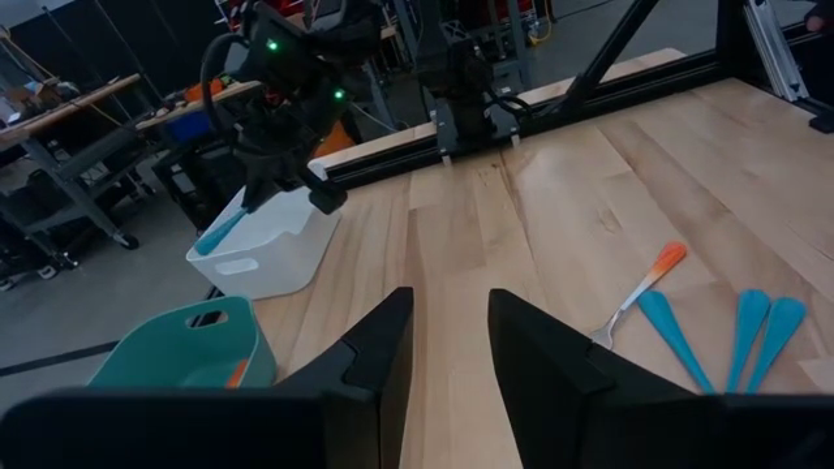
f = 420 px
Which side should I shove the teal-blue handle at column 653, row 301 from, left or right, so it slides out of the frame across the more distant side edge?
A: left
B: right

B

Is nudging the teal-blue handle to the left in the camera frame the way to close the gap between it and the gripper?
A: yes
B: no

A

